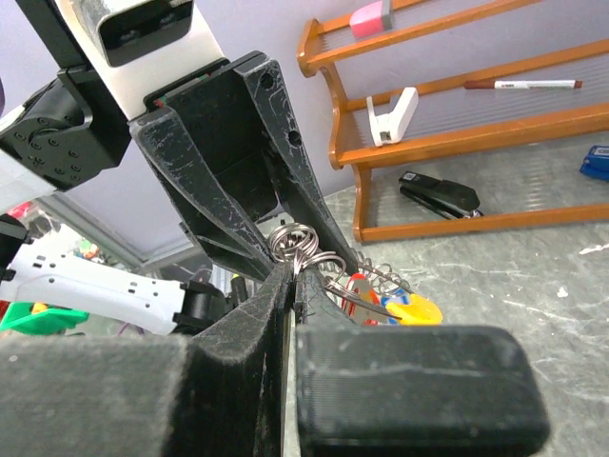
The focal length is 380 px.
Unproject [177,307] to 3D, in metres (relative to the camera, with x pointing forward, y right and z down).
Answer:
(0.491, -0.177, 0.108)

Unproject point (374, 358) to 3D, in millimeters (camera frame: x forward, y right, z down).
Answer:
(33, 6, 12)

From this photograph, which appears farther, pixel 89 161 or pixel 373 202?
pixel 373 202

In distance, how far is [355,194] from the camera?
724mm

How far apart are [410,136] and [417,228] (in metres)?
0.146

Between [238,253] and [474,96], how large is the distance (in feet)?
1.531

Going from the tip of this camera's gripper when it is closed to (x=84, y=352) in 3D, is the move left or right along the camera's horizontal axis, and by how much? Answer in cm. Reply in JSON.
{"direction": "left", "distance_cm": 1.7}

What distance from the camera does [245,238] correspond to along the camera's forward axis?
0.630 feet

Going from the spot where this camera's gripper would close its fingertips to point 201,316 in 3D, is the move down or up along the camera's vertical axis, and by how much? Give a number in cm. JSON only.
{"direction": "down", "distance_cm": 10.6}

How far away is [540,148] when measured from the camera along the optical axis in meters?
0.619

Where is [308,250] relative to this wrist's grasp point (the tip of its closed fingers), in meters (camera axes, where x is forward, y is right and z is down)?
(0.036, 0.002, -0.004)

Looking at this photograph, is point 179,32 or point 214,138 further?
point 214,138

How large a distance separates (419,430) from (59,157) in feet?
1.027

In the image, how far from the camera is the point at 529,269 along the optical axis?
50.9cm

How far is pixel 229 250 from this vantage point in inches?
9.10

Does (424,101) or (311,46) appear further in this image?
(424,101)

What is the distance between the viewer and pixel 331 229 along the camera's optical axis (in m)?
0.203

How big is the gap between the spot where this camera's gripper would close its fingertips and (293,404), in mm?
93

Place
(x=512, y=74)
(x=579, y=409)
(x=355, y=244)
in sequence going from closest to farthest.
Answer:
1. (x=579, y=409)
2. (x=512, y=74)
3. (x=355, y=244)

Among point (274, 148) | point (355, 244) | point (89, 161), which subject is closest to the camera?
point (274, 148)

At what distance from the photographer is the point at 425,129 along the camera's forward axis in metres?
0.527

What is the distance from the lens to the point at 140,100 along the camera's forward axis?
7.12 inches

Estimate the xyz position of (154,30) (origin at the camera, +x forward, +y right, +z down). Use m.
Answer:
(0.159, -0.067, -0.084)

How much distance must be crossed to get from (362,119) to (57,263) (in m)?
0.464

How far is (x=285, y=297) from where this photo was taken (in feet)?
0.365

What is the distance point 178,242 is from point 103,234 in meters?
0.151

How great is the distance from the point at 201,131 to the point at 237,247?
6.4 centimetres
